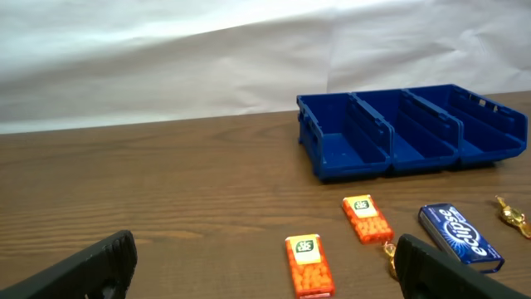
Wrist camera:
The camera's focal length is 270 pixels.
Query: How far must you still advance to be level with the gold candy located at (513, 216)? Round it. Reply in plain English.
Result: The remaining forward travel before the fingers are even with the gold candy located at (513, 216) is 0.19 meters.
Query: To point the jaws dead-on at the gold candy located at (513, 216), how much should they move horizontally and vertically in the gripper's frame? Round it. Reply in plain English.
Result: The alignment correction needed for the gold candy located at (513, 216) in the end effector's frame is 0.28 meters to the right and 0.13 meters down.
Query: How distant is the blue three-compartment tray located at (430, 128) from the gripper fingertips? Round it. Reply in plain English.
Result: The blue three-compartment tray sits 0.42 meters from the gripper's fingertips.
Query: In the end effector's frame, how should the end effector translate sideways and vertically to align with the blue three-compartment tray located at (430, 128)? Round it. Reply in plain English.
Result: The alignment correction needed for the blue three-compartment tray located at (430, 128) in the end effector's frame is 0.24 meters to the right and 0.08 meters down.
